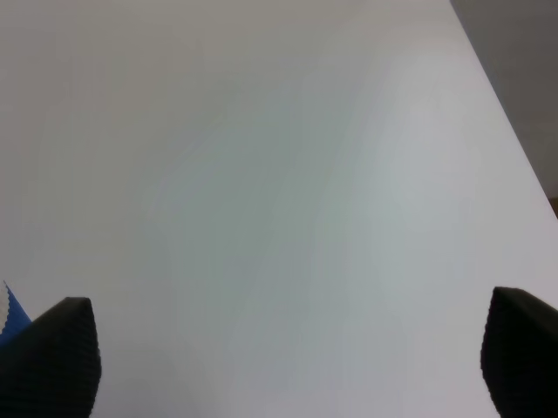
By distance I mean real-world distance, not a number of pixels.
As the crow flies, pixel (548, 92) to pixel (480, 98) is 51.1 cm.
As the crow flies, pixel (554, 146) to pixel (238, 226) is 88.3 cm.
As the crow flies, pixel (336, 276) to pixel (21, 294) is 21.9 cm.
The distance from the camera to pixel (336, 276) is 37.6 cm.
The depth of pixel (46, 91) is 48.4 cm.
